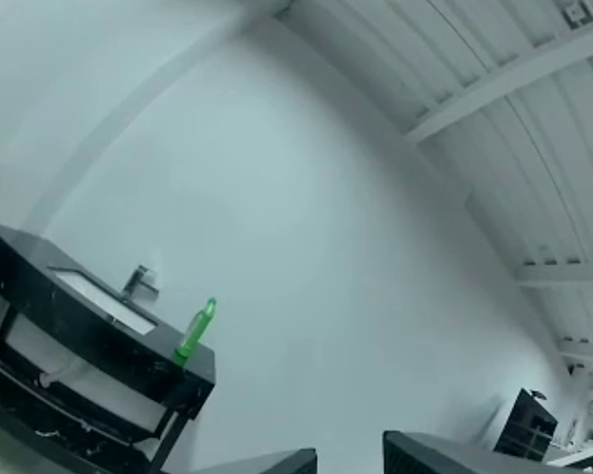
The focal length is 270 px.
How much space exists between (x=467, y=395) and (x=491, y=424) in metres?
0.619

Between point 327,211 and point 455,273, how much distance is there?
1.123 meters

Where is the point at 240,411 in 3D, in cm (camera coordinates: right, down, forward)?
(-32.4, 88.5, 123.0)

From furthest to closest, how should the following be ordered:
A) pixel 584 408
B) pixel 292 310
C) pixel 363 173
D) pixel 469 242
pixel 584 408, pixel 469 242, pixel 363 173, pixel 292 310

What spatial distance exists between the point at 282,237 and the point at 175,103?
915mm

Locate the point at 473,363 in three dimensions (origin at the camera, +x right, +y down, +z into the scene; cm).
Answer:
(145.6, 99.9, 177.6)

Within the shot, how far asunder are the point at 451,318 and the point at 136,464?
2091 mm

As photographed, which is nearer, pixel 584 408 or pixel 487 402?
pixel 487 402

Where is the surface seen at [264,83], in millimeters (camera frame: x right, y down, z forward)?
(-208, -911, 1613)

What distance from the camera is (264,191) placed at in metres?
1.496

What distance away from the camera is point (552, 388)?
7.253ft

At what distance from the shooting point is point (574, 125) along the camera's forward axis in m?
1.112

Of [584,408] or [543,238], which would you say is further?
[584,408]

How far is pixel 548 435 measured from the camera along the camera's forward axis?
5.027ft

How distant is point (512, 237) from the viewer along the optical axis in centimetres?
202.2

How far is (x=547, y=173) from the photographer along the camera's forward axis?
1.443 meters

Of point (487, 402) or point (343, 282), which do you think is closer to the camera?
point (343, 282)

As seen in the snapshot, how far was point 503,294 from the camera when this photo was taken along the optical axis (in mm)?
2026

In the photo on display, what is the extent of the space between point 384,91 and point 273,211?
121.6 cm

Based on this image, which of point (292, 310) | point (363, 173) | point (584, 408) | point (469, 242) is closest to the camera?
point (292, 310)

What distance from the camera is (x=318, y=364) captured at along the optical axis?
55.09 inches

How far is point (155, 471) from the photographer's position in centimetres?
69.2

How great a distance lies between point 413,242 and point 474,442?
77.95 inches
